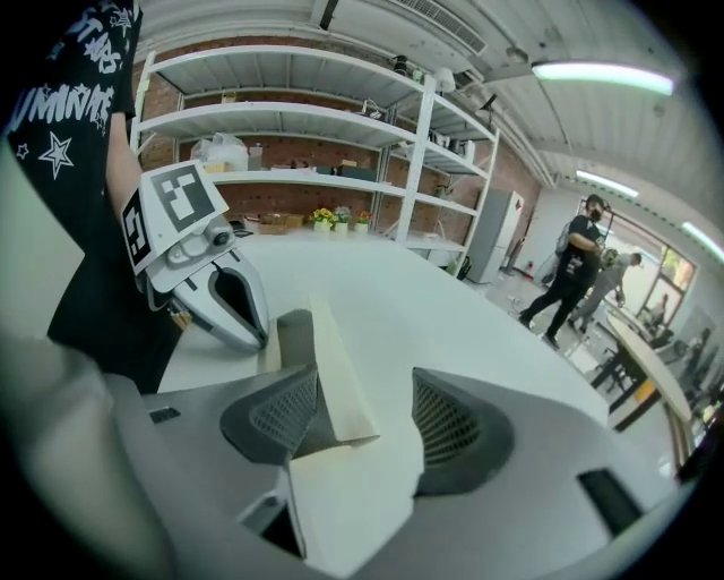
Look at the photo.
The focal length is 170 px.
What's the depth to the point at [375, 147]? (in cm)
146.9 cm

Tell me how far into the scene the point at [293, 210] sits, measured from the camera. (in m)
1.545 m

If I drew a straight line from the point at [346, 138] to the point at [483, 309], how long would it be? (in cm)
178.6 cm

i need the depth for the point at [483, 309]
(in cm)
32.9 cm

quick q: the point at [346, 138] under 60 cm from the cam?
No

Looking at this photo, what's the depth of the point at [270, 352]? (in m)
0.166 m

